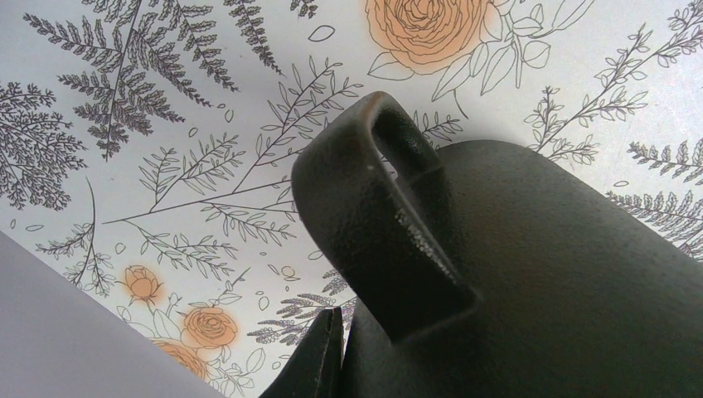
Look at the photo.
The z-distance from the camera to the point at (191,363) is 0.19 m.
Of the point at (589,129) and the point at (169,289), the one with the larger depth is the point at (169,289).
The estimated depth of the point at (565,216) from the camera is 0.07 m.
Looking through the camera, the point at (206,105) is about 0.14 m away.
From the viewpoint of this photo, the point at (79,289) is 0.18 m away.
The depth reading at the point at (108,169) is 0.15 m.
